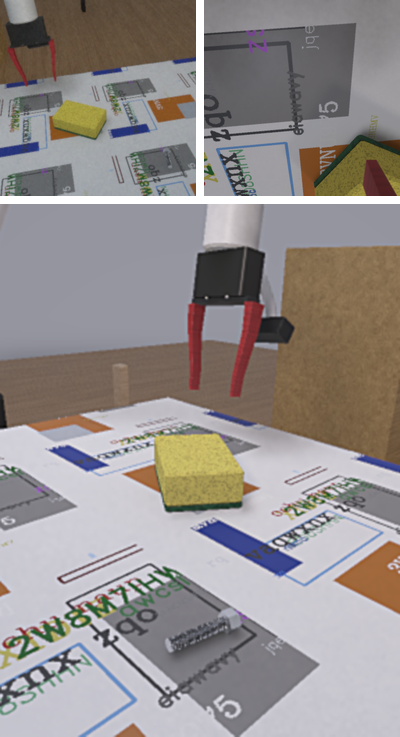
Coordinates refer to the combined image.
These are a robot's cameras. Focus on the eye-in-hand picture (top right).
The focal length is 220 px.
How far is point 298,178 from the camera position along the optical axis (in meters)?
0.202

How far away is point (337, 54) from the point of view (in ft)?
0.440

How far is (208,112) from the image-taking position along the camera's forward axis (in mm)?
153

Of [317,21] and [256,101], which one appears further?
[256,101]

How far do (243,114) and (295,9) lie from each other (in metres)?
0.081

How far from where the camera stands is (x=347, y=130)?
0.562ft

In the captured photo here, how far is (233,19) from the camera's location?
119 millimetres

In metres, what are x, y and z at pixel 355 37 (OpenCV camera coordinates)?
(0.032, -0.036, 0.129)

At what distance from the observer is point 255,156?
7.14 inches

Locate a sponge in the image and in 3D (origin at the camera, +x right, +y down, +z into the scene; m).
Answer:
(392, 162), at (0.070, 0.050, 0.164)

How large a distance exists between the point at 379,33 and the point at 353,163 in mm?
96

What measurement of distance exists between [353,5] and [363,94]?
0.062 metres

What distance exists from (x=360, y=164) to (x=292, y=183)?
78mm

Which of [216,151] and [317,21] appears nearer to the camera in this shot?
[317,21]

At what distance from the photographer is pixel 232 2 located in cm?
11.4

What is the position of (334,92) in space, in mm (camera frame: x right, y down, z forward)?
(23, -4, 150)

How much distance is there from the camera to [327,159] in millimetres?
190
